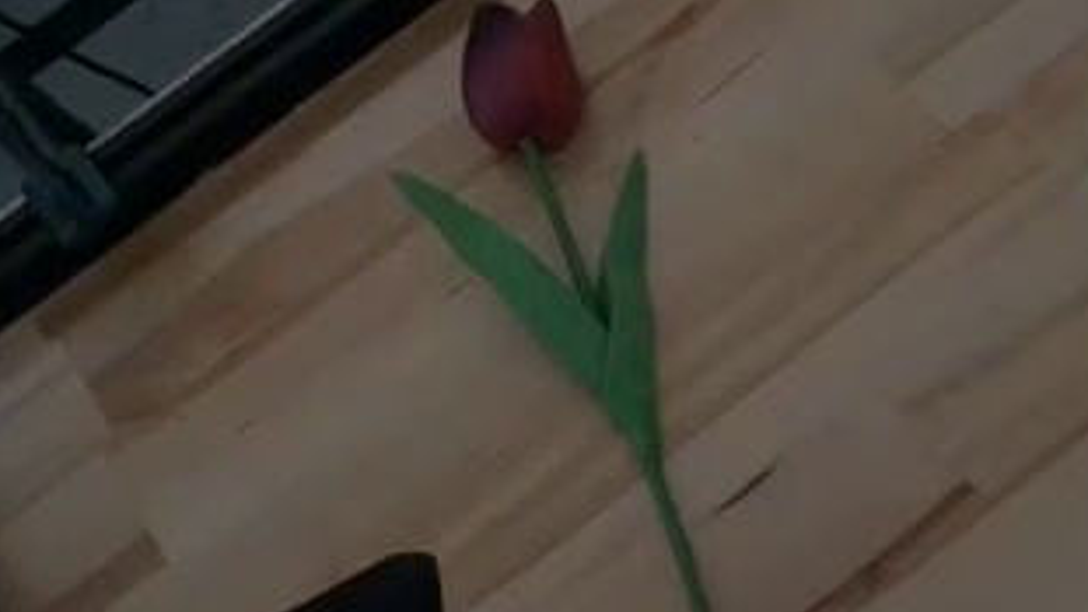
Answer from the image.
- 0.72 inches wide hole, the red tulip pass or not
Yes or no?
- No
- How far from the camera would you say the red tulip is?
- ~13.6 inches
